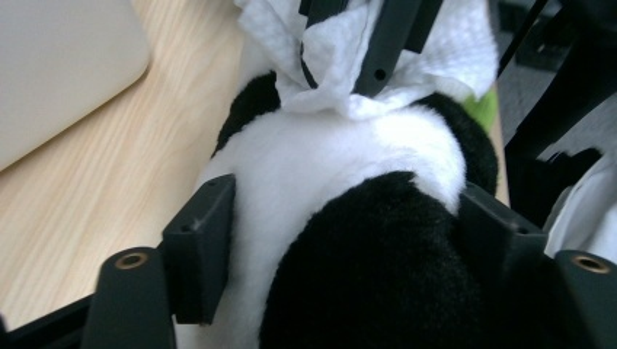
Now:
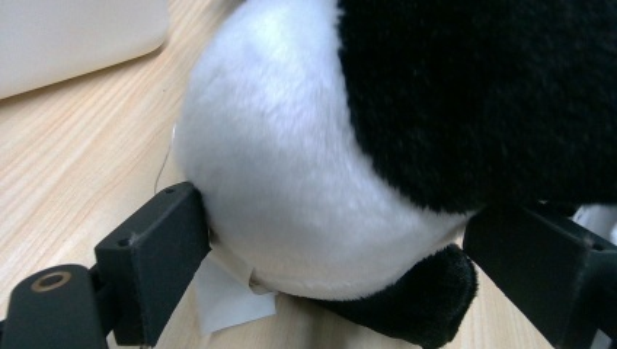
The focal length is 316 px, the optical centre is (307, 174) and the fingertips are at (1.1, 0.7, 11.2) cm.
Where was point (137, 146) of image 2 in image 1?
[141, 187]
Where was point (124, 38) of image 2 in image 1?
[109, 79]
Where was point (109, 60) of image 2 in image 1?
[99, 101]
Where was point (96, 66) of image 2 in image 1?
[91, 109]
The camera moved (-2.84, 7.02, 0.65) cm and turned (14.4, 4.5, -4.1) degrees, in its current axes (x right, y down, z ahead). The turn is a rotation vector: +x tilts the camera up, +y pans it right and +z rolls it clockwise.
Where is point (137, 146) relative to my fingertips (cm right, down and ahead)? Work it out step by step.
Same point in image 1: (141, 187)
Lens distortion: small
Without the rotation = (141, 187) rotated by (-14.4, -4.5, 4.1) degrees = (97, 258)
Disparity in y = 258 − 146 = 112 px
Pixels from centre = 258 − 174 = 84 px
Depth = (focal length × move down − pixels from centre × move ahead) ÷ disparity = (316 × 7.02 − 84 × 0.65) ÷ 112 = (2218.32 − 54.6) ÷ 112 = 2163.72 ÷ 112 = 19.3 cm
Right of the camera = (x − centre x) × depth ÷ focal length = (137 − 307) × 19.3 ÷ 316 = -10.4 cm
Down from the camera = (y − centre y) × depth ÷ focal length = (146 − 174) × 19.3 ÷ 316 = -1.7 cm
Offset = (right, down, depth) − fingertips = (-10.4, -1.7, 19.3) − (1.1, 0.7, 11.2) = (-11.5, -2.4, 8.1) cm
Between the fingers? no
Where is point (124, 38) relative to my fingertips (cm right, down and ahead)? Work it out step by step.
Same point in image 1: (109, 79)
Lens distortion: small
Without the rotation = (109, 79) rotated by (-14.4, -4.5, 4.1) degrees = (88, 144)
Disparity in y = 144 − 38 = 106 px
Pixels from centre = 144 − 174 = -30 px
Depth = (focal length × move down − pixels from centre × move ahead) ÷ disparity = (316 × 7.02 − (-30) × 0.65) ÷ 106 = (2218.32 − (-19.5)) ÷ 106 = 2237.82 ÷ 106 = 21.1 cm
Right of the camera = (x − centre x) × depth ÷ focal length = (124 − 307) × 21.1 ÷ 316 = -12.2 cm
Down from the camera = (y − centre y) × depth ÷ focal length = (38 − 174) × 21.1 ÷ 316 = -9.1 cm
Offset = (right, down, depth) − fingertips = (-12.2, -9.1, 21.1) − (1.1, 0.7, 11.2) = (-13.3, -9.8, 9.9) cm
Between the fingers? no
